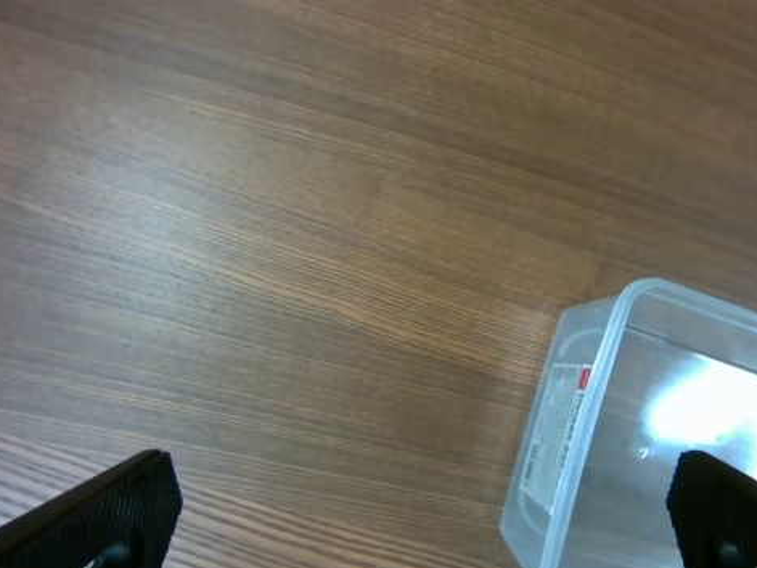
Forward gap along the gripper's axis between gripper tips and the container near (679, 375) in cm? 24.2 centimeters
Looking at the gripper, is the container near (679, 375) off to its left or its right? Right
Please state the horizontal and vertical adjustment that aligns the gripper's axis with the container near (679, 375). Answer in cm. 18.2 centimeters to the right, then 14.8 centimeters down
